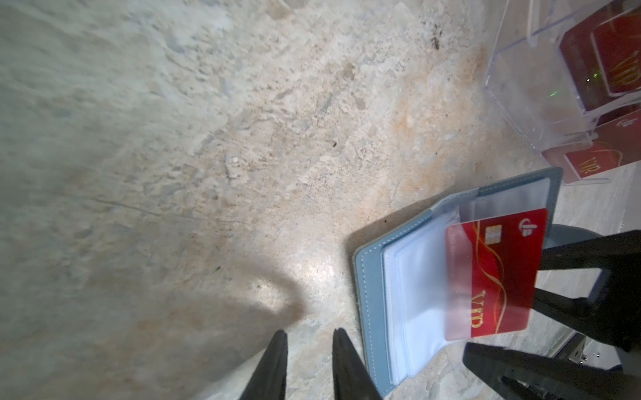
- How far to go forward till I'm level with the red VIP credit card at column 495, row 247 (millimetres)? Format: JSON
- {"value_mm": 45}
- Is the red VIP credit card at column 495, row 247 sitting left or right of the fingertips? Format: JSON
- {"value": "right"}
